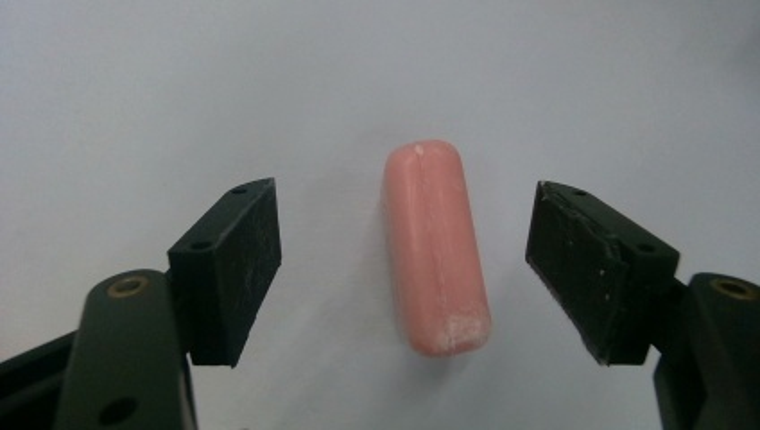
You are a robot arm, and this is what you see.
What is the real-world size of the pink bar at column 434, row 244 at its longest?
74mm.

The pink bar at column 434, row 244 — how wide is it in reality?
31mm.

Tell me how far into the scene the pink bar at column 434, row 244 sits, measured from the camera.
134mm.

